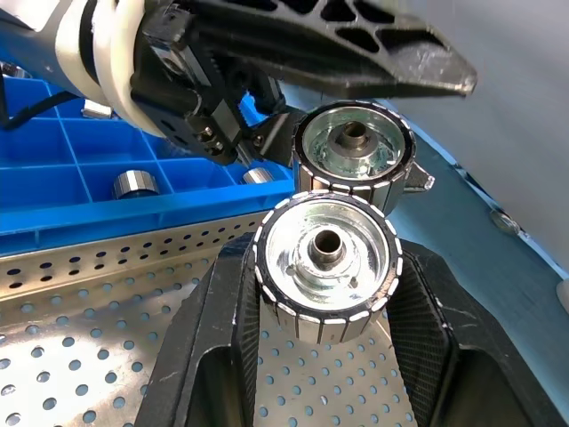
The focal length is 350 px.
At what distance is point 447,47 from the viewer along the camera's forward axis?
7.7 cm

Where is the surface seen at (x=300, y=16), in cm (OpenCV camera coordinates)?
(0.5, -4.3, 7.7)

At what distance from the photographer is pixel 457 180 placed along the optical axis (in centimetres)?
60.3

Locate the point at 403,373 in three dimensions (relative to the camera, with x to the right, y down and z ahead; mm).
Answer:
(29, 38, 81)

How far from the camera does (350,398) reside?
247 millimetres

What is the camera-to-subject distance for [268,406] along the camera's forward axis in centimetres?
22.1

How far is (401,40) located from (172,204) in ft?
0.58

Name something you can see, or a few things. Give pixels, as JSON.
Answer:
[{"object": "metal roller", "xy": [328, 251]}]

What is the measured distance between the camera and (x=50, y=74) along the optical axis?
0.414ft

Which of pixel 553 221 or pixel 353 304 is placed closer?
pixel 353 304

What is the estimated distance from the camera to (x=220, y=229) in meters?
0.27

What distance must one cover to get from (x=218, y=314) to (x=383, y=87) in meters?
0.06

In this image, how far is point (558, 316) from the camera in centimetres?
43.5

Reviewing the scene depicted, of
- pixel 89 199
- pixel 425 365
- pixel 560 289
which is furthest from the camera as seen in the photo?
pixel 560 289

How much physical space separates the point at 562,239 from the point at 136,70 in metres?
0.59

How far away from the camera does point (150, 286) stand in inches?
9.59

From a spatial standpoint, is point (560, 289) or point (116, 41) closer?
point (116, 41)
